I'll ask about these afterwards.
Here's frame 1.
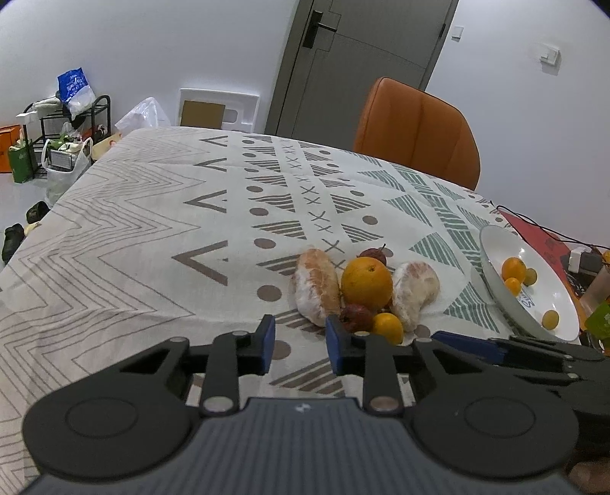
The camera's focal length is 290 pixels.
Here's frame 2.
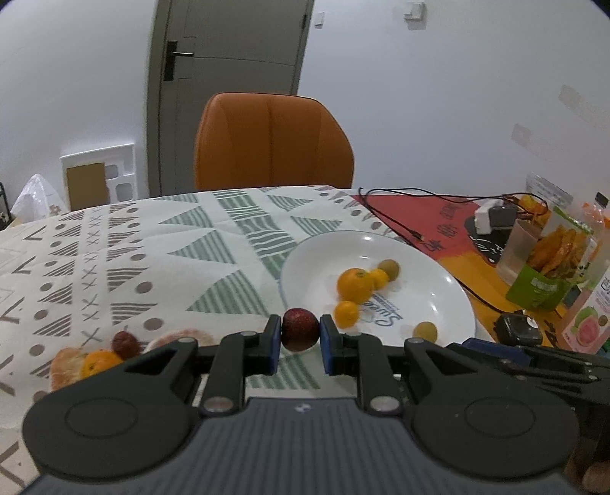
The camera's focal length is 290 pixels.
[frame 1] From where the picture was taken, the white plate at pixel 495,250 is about 334 millimetres away.
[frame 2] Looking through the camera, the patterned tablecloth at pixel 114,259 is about 272 millimetres away.
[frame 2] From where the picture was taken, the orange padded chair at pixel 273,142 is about 742 millimetres away.
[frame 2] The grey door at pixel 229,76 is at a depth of 1315 millimetres.
